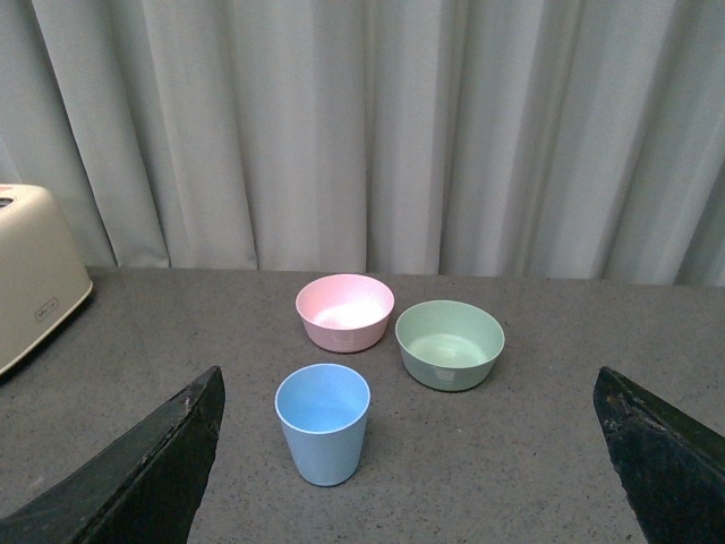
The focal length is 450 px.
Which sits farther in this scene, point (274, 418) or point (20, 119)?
point (20, 119)

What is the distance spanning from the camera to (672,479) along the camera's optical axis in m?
0.08

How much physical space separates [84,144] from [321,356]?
0.42 metres

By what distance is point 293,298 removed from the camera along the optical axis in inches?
25.19

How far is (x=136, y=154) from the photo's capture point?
24.68 inches

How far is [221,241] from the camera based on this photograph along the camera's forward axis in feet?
2.26

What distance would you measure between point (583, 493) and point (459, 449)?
0.355 ft

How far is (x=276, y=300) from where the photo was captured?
637 mm

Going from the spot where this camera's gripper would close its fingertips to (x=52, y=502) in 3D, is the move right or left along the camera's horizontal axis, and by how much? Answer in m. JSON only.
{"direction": "left", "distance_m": 0.051}

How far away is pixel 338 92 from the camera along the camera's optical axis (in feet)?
1.85

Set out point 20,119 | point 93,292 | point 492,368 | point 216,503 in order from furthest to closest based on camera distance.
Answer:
1. point 93,292
2. point 20,119
3. point 492,368
4. point 216,503

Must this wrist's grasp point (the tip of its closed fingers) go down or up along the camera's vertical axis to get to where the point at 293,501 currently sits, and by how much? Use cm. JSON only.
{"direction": "down", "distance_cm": 16.5}

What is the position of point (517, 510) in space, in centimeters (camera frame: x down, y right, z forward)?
(19.1, 12.6, 36.7)

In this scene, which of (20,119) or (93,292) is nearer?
(20,119)

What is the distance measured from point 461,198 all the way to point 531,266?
0.585ft

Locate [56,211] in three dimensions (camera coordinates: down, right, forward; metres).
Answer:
(-0.083, -0.386, 0.561)

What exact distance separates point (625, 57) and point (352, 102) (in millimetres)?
338

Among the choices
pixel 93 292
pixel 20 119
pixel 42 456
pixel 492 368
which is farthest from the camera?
pixel 93 292

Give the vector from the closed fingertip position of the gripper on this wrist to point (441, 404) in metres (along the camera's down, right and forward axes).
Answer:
(0.109, 0.073, 0.368)

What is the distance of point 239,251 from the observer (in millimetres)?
699

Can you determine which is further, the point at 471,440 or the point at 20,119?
the point at 20,119

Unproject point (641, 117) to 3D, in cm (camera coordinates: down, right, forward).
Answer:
(-20.5, 35.6, 57.0)

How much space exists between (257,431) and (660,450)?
1.345 feet

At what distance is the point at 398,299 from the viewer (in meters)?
0.64

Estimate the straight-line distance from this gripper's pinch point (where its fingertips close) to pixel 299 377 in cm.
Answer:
30.3

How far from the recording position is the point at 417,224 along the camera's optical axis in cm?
66.2

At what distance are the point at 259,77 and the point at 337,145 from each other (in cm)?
12.8
